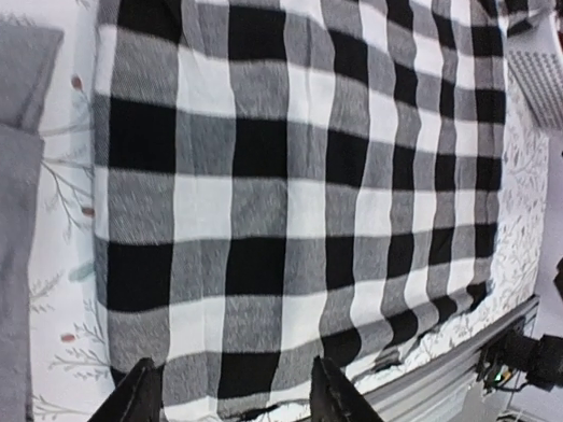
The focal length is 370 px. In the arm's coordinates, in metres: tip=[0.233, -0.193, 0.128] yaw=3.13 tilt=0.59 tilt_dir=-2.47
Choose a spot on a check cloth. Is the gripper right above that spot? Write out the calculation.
Check cloth: at (300, 88)
Where the gripper would land: (141, 268)
Gap right in the image ≈ 0.109 m
Gap up in the image ≈ 0.106 m
Image right, in the arm's axes = (cos(yaw), sin(yaw)) = (cos(3.13), sin(3.13)) = (-1.000, 0.012)
Image up, in the arm's axes = (-sin(yaw), cos(yaw)) = (-0.012, -1.000)
Move = gap right × image right + gap up × image up = 0.109 × (-1.000, 0.012) + 0.106 × (-0.012, -1.000) = (-0.110, -0.105) m
Target = tip + move = (0.233, -0.193) + (-0.110, -0.105) = (0.123, -0.298) m
Distance to move = √((-0.110)² + (-0.105)²) = 0.152 m
Lined up (within 0.02 m)? 0.152 ≥ 0.02, so no
